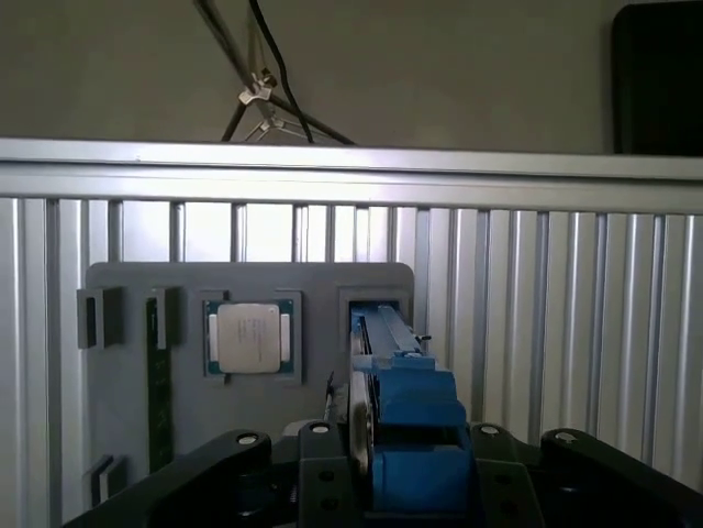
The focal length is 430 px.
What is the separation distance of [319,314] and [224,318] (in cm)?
5.8

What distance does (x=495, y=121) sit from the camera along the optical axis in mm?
1067

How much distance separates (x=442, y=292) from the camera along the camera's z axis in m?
0.28

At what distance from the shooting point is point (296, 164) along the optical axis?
0.28m

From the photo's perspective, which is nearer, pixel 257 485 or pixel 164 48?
pixel 257 485

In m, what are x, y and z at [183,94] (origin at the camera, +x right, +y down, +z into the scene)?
(-0.411, -0.418, 1.036)

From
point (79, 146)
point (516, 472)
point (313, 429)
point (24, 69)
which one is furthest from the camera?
point (24, 69)

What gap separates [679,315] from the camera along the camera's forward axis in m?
0.29

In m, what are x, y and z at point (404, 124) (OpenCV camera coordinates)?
(0.126, -0.348, 1.057)

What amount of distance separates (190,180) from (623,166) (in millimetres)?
286

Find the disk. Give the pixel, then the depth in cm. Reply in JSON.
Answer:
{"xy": [405, 441], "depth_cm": 10.1}

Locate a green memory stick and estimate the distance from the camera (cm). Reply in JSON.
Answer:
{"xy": [159, 385], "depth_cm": 25.9}

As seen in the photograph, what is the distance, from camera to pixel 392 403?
0.10m

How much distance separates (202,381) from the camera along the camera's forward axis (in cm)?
27.3

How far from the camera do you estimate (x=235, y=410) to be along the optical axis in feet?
0.90

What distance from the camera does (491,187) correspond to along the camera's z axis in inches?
11.16

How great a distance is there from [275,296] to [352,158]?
0.330 ft

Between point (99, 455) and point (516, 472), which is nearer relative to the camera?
point (516, 472)

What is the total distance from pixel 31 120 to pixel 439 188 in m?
1.17
